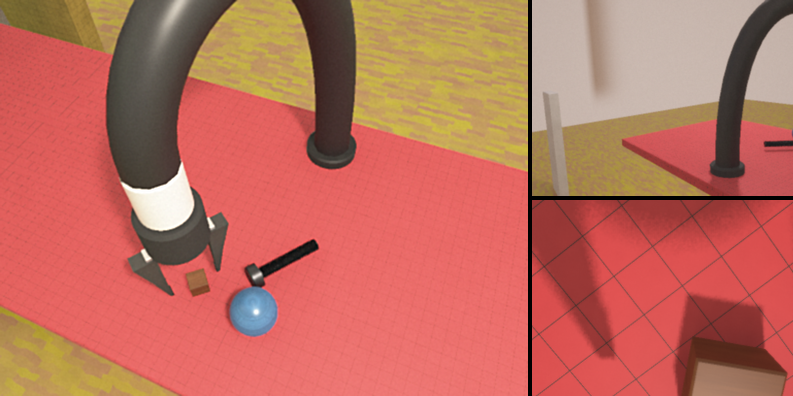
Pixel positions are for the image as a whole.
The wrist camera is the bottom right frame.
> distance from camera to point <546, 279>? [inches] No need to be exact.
5in.
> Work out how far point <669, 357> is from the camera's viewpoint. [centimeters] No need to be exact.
12cm.
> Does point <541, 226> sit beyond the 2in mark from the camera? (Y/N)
Y.
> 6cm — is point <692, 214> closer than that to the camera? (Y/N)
N.
